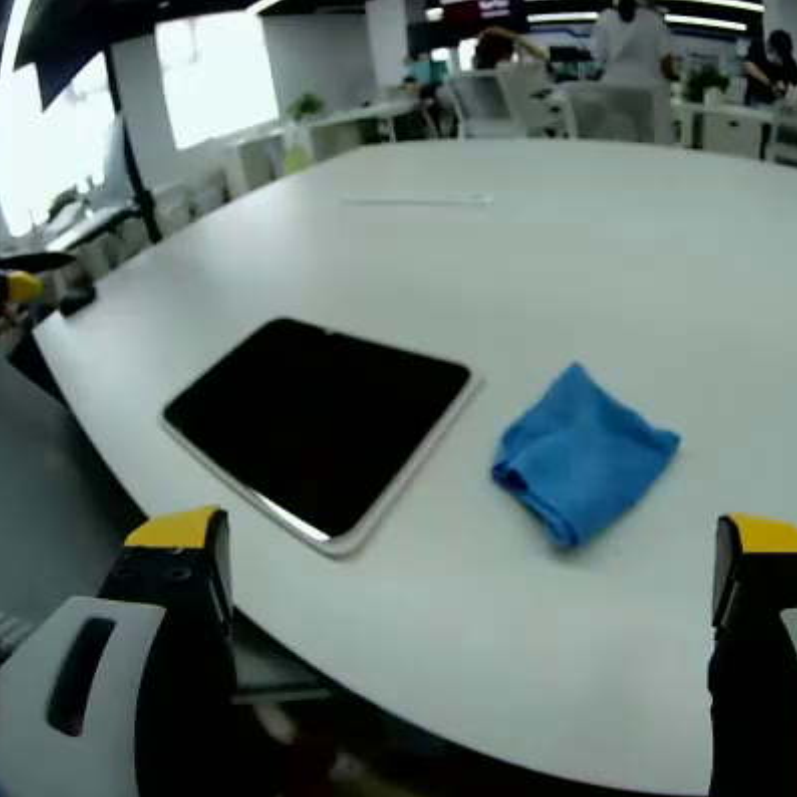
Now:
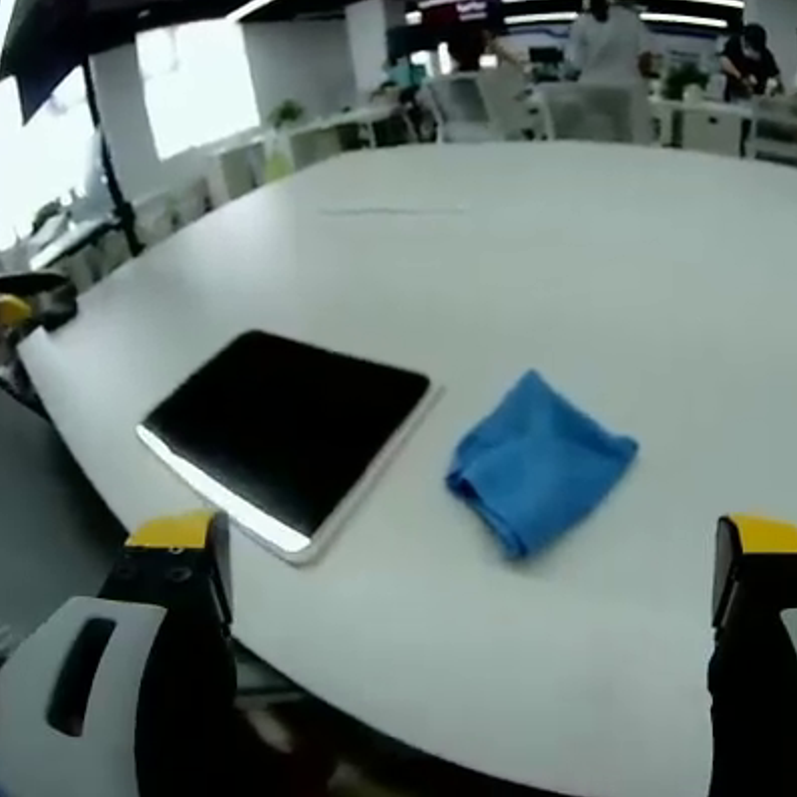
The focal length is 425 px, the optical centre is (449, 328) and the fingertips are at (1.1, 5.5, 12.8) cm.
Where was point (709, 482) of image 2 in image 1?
[745, 477]
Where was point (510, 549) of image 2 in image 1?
[560, 538]
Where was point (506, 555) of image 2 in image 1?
[555, 545]
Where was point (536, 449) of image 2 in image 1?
[582, 439]
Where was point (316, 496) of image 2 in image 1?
[355, 487]
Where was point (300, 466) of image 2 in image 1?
[338, 457]
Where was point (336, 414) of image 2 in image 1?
[374, 404]
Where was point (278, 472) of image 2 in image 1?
[314, 463]
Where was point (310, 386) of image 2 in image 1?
[344, 375]
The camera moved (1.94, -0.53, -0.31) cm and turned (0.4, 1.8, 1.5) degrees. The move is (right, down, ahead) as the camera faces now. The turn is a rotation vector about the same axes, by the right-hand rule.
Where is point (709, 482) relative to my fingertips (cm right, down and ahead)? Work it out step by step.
Same point in image 1: (745, 477)
Lens distortion: too large to triangulate
Estimated depth ≈ 20.0 cm
Right of the camera ≈ 15.0 cm
Down from the camera ≈ 8.9 cm
Offset = (right, down, depth) - fingertips = (15.0, 8.9, 20.0) - (1.1, 5.5, 12.8) = (13.9, 3.4, 7.2) cm
Between the fingers? no
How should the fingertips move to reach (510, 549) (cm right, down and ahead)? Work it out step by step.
Same point in image 1: (560, 538)
Lens distortion: too large to triangulate
Estimated depth ≈ 18.3 cm
Right of the camera ≈ 2.9 cm
Down from the camera ≈ 10.6 cm
Offset = (right, down, depth) - fingertips = (2.9, 10.6, 18.3) - (1.1, 5.5, 12.8) = (1.8, 5.1, 5.5) cm
Between the fingers? no
